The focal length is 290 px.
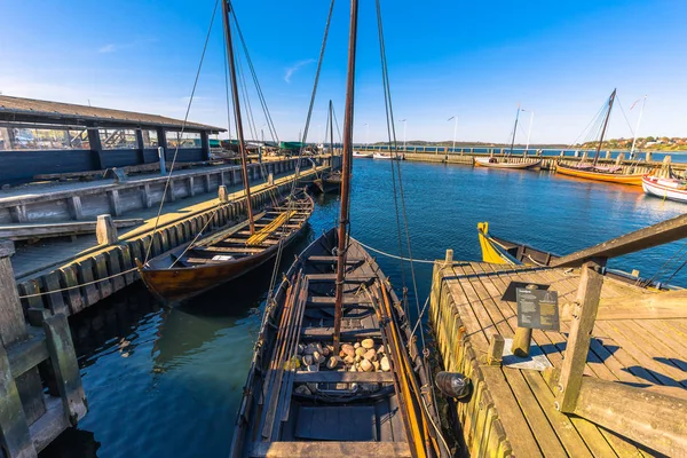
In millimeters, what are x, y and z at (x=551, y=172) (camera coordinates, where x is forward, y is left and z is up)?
(66375, -47348, 12913)

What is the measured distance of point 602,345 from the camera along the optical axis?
6.36 meters

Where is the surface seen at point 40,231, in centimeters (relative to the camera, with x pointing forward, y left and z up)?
(1148, 1193, -11)

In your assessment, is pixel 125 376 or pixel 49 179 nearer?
pixel 125 376

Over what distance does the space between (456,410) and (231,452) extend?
16.2 ft

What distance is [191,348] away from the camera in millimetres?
9711

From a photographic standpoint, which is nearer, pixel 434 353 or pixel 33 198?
pixel 434 353

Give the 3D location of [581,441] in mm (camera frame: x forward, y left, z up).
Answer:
(4359, -3555, -3178)

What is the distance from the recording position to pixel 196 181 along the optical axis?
24.9 meters

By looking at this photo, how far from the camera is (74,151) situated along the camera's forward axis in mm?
19516

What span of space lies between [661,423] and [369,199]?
120 feet

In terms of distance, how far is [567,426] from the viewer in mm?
4574

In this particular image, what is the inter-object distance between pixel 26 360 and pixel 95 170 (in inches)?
806

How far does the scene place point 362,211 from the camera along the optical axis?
3234cm

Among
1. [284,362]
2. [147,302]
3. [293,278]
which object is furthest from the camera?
[147,302]

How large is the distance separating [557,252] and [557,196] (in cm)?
2414

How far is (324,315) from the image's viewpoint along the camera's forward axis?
31.0 feet

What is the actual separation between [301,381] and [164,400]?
4.33 m

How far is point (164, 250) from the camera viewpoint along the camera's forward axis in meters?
14.1

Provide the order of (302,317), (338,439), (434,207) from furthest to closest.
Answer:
(434,207), (302,317), (338,439)

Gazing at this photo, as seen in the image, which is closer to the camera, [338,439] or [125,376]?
[338,439]

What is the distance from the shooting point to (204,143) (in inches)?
1302

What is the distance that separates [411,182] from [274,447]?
5192 centimetres
